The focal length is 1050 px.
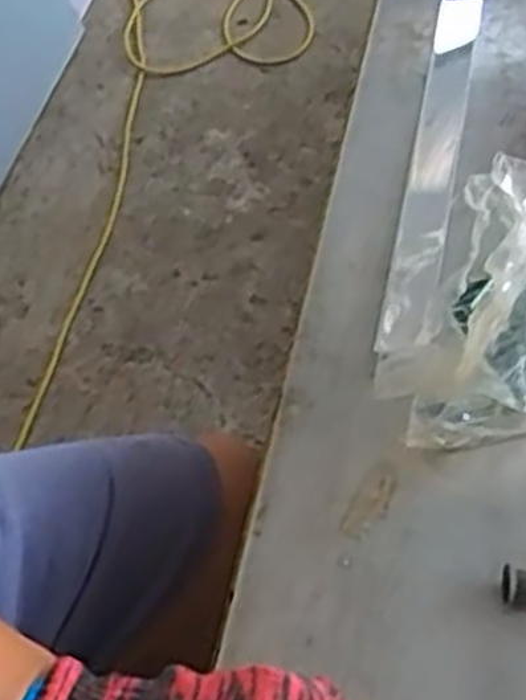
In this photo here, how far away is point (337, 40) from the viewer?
1707 mm

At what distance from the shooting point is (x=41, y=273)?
61.34 inches

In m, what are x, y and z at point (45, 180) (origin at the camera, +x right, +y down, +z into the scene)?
(-0.345, -0.272, 1.665)

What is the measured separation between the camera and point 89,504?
1.946 ft

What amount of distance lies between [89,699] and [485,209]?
0.284 m

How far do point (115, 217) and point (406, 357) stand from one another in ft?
3.797

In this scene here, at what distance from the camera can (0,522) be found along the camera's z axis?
551 millimetres

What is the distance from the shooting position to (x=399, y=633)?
457 mm

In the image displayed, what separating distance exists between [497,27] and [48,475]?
38.6 cm

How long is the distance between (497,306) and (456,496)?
0.300 feet

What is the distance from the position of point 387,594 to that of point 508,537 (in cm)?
5.9

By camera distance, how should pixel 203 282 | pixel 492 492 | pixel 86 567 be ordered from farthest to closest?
pixel 203 282 > pixel 86 567 > pixel 492 492

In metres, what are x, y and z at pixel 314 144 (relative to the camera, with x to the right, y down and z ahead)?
(0.080, -0.321, 1.609)

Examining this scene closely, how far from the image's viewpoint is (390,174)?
1.947 ft

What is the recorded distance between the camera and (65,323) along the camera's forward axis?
150.2 cm

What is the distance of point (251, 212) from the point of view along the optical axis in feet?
5.172

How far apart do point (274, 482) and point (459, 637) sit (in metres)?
0.107

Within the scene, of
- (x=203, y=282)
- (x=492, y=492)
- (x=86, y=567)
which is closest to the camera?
(x=492, y=492)

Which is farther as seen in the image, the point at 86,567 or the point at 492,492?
the point at 86,567

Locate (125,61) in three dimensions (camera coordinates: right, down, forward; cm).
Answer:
(-24.0, -50.4, 179.8)

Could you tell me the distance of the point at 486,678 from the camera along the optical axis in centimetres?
43.9
